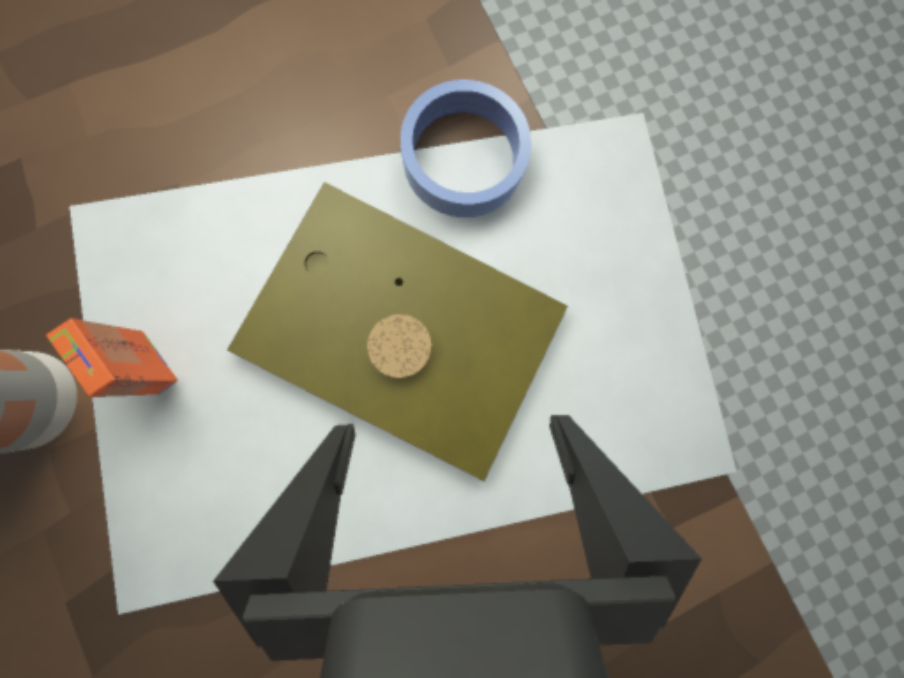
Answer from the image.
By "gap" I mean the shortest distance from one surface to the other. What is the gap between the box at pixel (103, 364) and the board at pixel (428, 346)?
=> 4.2 cm
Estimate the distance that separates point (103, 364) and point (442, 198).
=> 22.5 cm
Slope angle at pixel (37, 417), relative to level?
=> 90 deg
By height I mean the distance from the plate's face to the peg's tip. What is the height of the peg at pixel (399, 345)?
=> 0.8 cm
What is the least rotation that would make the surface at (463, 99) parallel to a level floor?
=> 89 deg
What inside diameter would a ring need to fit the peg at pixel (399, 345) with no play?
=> 4.3 cm
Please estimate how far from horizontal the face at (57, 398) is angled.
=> 89 deg
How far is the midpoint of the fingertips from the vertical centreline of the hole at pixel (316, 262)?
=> 13.4 cm
